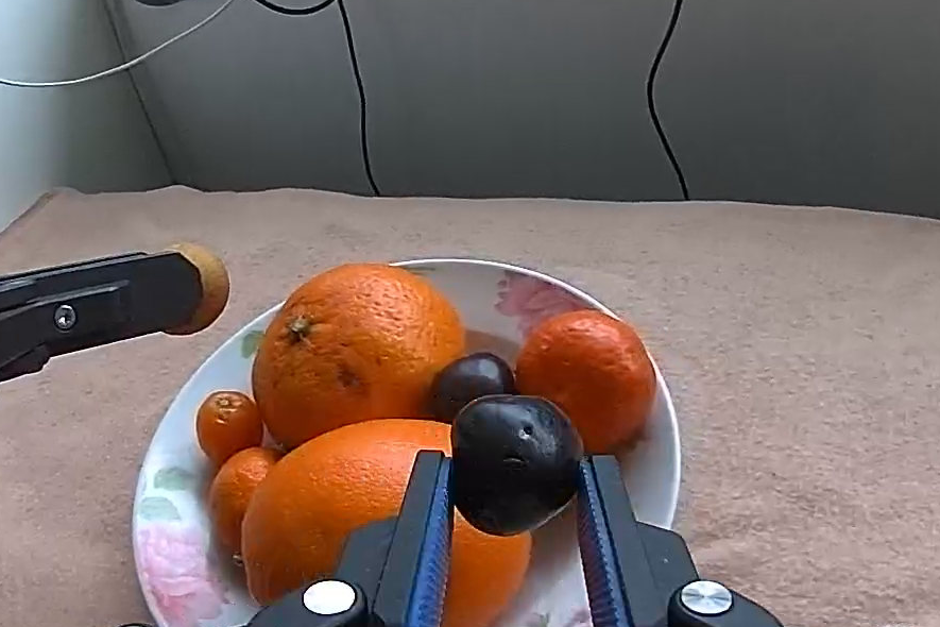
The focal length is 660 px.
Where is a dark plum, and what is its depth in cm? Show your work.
Location: (517, 454)
Endpoints: (516, 395), (516, 532)
Size in pixels = 532 - 395 = 137 px
True size: about 2.6 cm
Distance from the camera = focal length * true size / size in pixels = 660 * 2.6 / 137 = 12.5 cm
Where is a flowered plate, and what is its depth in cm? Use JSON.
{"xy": [193, 583], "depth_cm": 17.2}
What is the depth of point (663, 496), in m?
0.169
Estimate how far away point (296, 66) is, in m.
0.479
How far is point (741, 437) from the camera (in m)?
0.215
